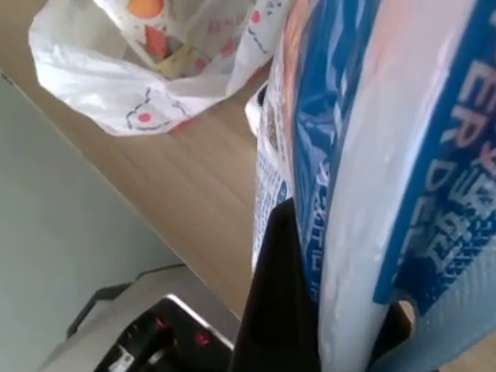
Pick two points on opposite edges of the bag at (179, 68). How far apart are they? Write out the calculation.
Physical span ≈ 22.0 cm
Edge pixels: (36, 68), (259, 68)
Span in pixels = 259 − 36 = 223 px
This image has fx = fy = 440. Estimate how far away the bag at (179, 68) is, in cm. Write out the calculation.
Distance = focal length × physical span ÷ span in pixels = 440 × 22.0 ÷ 223 = 43.4 cm
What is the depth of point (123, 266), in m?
1.33
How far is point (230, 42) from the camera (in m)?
0.50
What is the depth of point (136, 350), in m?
1.03
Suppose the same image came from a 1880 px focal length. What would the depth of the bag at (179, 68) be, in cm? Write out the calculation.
Distance = focal length × physical span ÷ span in pixels = 1880 × 22.0 ÷ 223 = 185.5 cm
